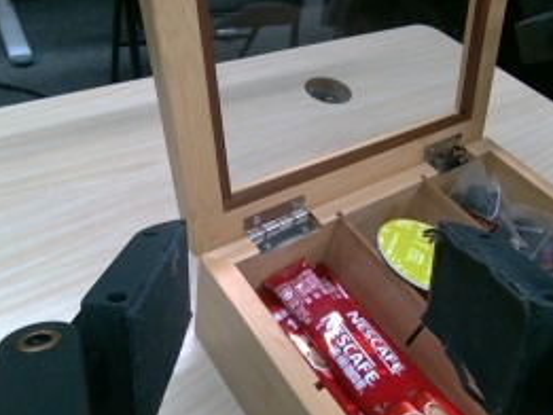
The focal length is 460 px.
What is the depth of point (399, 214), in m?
0.287
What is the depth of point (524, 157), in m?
0.448
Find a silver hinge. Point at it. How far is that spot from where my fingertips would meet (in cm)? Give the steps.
Where the fingertips would meet: pixel (312, 263), depth ≈ 11.4 cm
Silver hinge: pixel (284, 223), depth ≈ 23.8 cm
Ahead = object depth − fingertip depth = 23.8 − 11.4 = 12.4 cm
Right of the fingertips ≈ -0.4 cm
Down from the fingertips ≈ -1.3 cm
Total distance = √(ahead² + right² + down²) = √(12.4² + (-0.4)² + (-1.3)²) = 12.5 cm
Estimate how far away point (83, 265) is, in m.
0.290
